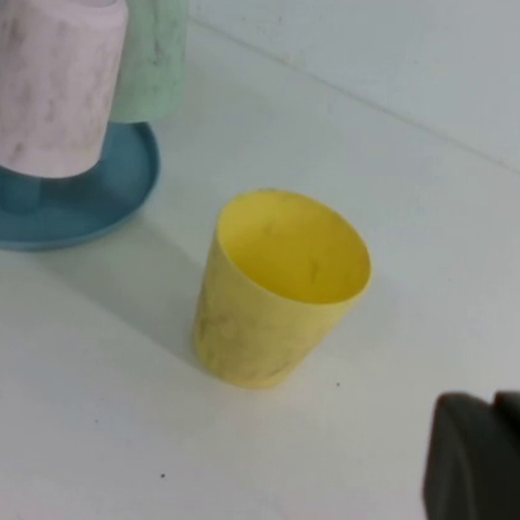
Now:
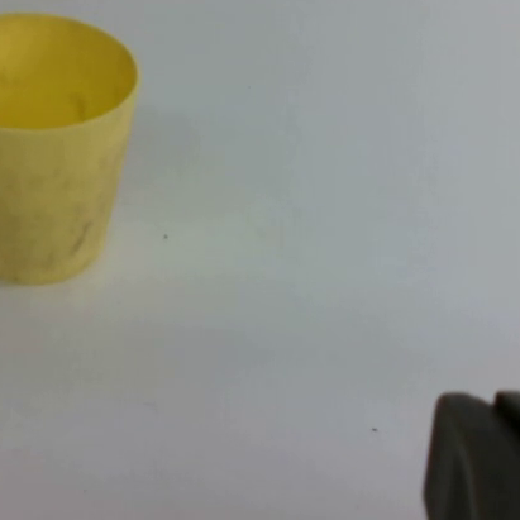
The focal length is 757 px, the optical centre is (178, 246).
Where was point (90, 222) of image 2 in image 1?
[291, 361]
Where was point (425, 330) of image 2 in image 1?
out of view
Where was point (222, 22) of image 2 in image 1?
[447, 209]
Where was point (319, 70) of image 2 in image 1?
[516, 285]
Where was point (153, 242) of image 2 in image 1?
[328, 385]
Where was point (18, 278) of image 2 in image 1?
[221, 375]
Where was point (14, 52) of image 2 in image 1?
[285, 217]
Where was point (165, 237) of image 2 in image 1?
[338, 385]
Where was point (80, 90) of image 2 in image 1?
[320, 259]
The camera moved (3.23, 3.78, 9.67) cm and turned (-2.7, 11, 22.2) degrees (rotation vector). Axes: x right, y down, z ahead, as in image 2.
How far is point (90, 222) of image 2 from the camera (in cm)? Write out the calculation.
Match in image 1: (291, 361)
Lens distortion: small
Corrected for the turn = (291, 361) rotated by (2.7, -11, -22.2) degrees = (176, 302)
Shift in x = 176 - 90 = 86 px
Pixels from centre = 176 - 178 = -2 px
Depth = (focal length * move right - pixels from centre * move ahead) / shift = (757 * 3.23 - (-2) * 9.67) / 86 = (2445.11 - (-19.34)) / 86 = 2464.45 / 86 = 28.7 cm
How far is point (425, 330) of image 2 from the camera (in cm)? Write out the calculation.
Match in image 1: out of view, so can't triangulate
Depth ~ 31.0 cm
